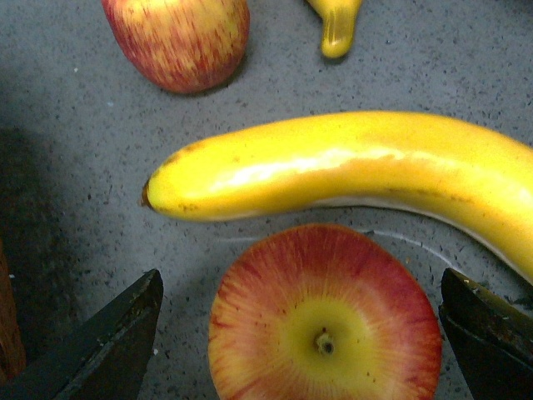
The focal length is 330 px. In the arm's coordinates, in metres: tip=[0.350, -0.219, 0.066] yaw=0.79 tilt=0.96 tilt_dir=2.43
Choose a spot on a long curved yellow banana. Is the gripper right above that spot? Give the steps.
Long curved yellow banana: pixel (350, 162)
Spot straight below the gripper: (295, 274)
Gap right in the image: about 0.022 m
Gap up in the image: about 0.046 m
Image right, in the arm's axes = (cos(yaw), sin(yaw)) = (cos(0.79), sin(0.79)) = (0.704, 0.710)
Image up, in the arm's axes = (-sin(yaw), cos(yaw)) = (-0.710, 0.704)
Move = gap right * image right + gap up * image up = 0.022 * (0.704, 0.710) + 0.046 * (-0.710, 0.704) = (-0.017, 0.048) m
Target = tip + move = (0.350, -0.219) + (-0.017, 0.048) = (0.333, -0.171) m
Distance to move = sqrt((-0.017)^2 + 0.048^2) = 0.051 m
Lined up (within 0.02 m)? 0.051 >= 0.02, so no
